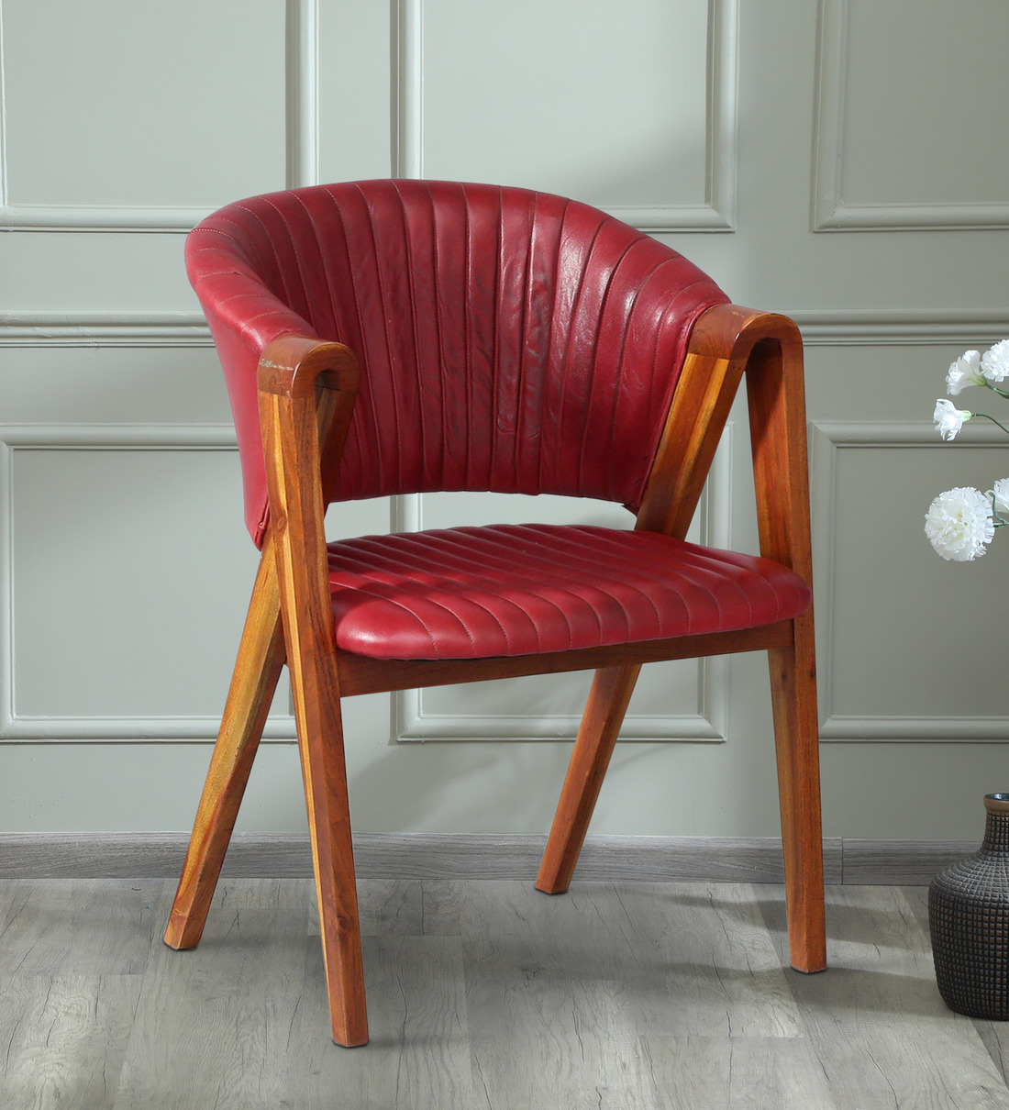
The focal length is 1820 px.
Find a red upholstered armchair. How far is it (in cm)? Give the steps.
Location: (505, 413)
Edges: (418, 186), (565, 886)
Size in pixels = √((565 - 418)² + (886 - 186)²) = 715 px
Real size ≈ 74.1 cm
Distance = focal length × real size / size in pixels = 1820 × 74.1 / 715 = 188.6 cm
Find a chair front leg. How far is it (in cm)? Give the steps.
Location: (316, 645)
Edges: (293, 339), (349, 1045)
Size in pixels = √((349 - 293)² + (1045 - 339)²) = 708 px
Real size ≈ 64.5 cm
Distance = focal length × real size / size in pixels = 1820 × 64.5 / 708 = 165.8 cm
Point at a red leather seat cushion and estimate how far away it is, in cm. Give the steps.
Location: (543, 591)
Edges: (333, 593), (806, 587)
Size in pixels = √((806 - 333)² + (593 - 587)²) = 473 px
Real size ≈ 44.7 cm
Distance = focal length × real size / size in pixels = 1820 × 44.7 / 473 = 172.0 cm
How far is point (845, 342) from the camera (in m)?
2.16
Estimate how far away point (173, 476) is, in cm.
216.6
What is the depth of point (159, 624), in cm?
218.5
